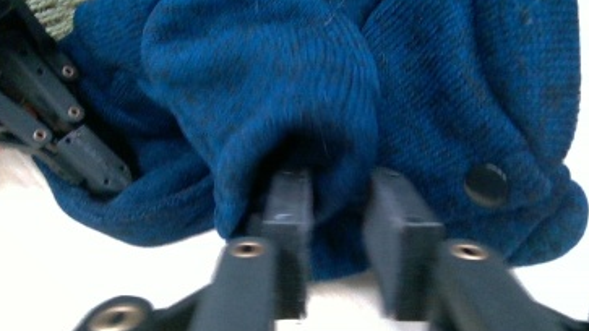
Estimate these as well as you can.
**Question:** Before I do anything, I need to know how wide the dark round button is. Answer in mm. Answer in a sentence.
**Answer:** The estimated width of the dark round button is 13 mm.

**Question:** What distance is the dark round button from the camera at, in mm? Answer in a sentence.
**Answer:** The range from the camera to the dark round button is 101 mm.

